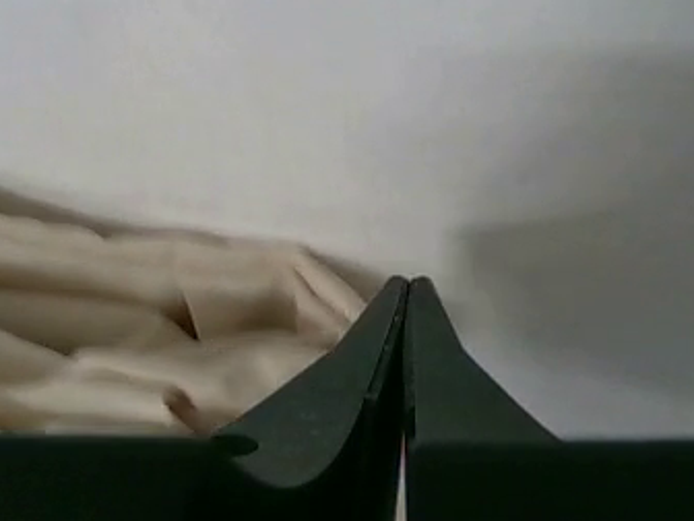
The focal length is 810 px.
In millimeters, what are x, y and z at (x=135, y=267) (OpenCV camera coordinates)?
(-49, 1, 198)

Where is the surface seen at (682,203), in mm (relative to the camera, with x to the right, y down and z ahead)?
(59, -10, 136)

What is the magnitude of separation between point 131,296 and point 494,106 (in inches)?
4.12

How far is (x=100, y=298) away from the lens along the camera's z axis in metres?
0.21

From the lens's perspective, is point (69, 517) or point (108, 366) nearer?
point (69, 517)

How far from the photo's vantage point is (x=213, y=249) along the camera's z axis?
0.622ft

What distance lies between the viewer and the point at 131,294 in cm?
20.2

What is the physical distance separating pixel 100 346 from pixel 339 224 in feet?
0.23

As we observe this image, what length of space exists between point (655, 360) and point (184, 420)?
0.340 feet

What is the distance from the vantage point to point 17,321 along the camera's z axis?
0.687ft

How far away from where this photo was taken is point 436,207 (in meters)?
0.16

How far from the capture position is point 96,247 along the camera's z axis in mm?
202

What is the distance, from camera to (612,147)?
137 mm

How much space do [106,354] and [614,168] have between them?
0.12 m

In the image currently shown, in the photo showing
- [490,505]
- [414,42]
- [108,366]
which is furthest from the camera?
[108,366]

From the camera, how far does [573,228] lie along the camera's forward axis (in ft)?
0.49

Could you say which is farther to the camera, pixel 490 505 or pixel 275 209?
pixel 275 209
